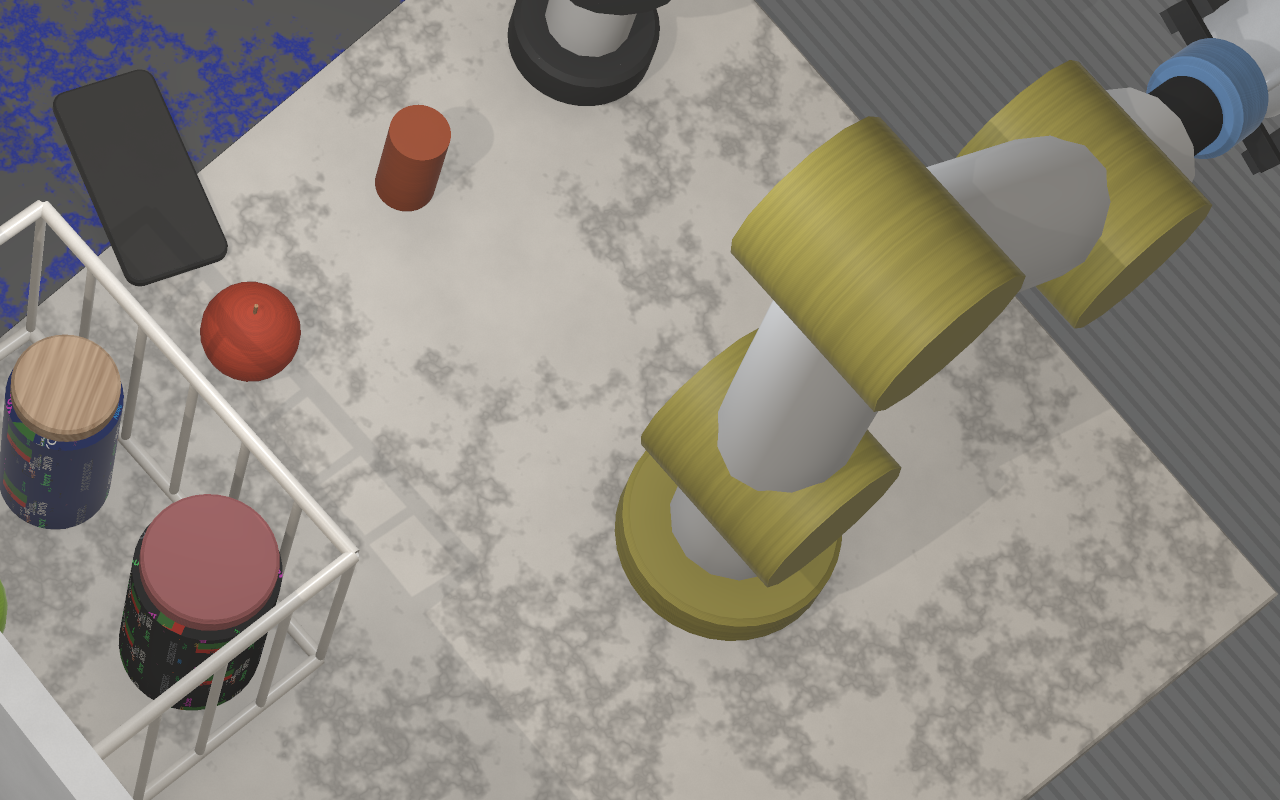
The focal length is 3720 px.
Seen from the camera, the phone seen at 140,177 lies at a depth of 239cm.
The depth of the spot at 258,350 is 231cm.
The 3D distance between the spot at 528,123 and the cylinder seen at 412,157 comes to 13cm.
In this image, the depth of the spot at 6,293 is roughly 235cm.
